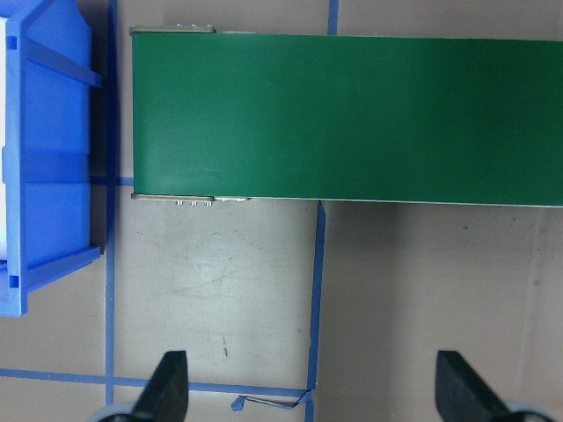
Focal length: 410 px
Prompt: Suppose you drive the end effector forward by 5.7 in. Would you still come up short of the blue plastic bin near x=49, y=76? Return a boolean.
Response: true

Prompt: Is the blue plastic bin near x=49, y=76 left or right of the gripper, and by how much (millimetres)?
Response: 224 mm left

